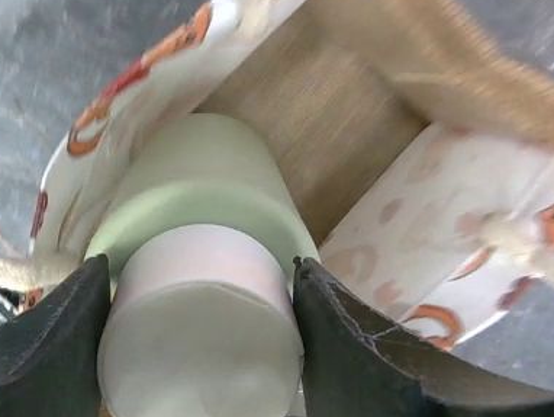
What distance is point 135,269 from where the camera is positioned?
132 millimetres

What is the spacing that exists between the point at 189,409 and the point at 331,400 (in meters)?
0.033

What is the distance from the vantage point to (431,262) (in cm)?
24.3

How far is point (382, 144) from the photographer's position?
13.70 inches

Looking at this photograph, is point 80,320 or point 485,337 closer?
point 80,320

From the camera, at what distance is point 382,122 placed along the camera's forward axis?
1.131 feet

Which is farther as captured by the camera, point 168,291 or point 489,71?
point 489,71

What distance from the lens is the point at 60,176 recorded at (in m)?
0.177

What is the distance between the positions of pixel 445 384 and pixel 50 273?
143 mm

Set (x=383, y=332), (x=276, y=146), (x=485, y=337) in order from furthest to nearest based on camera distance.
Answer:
(x=485, y=337), (x=276, y=146), (x=383, y=332)

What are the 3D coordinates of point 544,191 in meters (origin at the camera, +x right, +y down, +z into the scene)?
(0.097, -0.006, 0.219)

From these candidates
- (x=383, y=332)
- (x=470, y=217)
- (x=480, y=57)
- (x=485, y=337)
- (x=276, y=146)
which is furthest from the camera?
(x=485, y=337)

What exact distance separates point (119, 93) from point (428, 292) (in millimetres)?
140

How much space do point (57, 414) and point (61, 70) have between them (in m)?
0.253

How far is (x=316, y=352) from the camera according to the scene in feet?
0.406

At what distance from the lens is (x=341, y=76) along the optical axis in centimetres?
33.5

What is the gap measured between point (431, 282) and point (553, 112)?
7.6cm

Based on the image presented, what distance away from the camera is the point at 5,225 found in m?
0.314

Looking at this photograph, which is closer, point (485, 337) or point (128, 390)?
point (128, 390)

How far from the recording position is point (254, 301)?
0.121m

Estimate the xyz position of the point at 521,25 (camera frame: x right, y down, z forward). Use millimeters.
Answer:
(142, -107, 351)

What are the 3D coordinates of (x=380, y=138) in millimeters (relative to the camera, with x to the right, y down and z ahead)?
(61, -41, 347)
